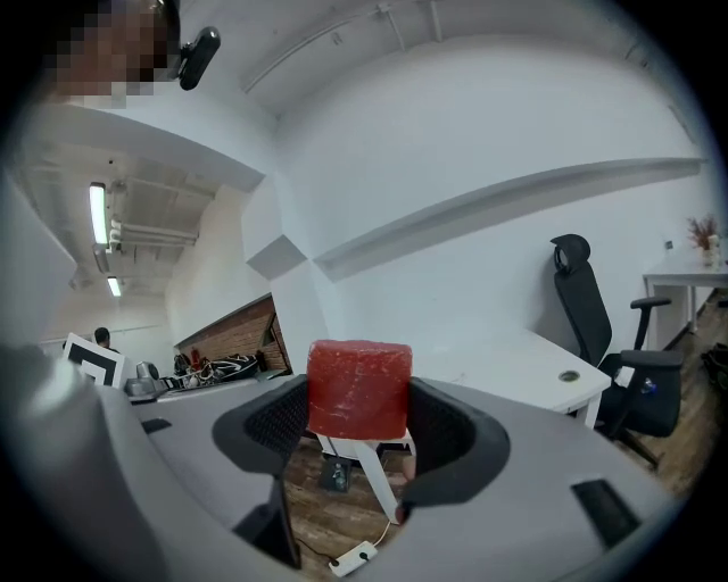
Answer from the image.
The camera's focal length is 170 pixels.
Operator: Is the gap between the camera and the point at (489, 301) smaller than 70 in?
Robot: yes
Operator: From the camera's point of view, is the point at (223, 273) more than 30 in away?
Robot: yes
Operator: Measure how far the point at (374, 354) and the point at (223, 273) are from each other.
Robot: roughly 79.9 in
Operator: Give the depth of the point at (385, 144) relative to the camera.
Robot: roughly 30.9 in
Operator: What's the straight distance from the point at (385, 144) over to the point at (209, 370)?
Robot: roughly 77.8 in
